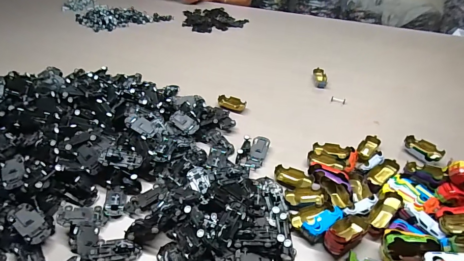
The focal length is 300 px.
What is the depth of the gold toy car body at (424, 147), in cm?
54.1
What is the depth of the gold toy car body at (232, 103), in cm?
65.0
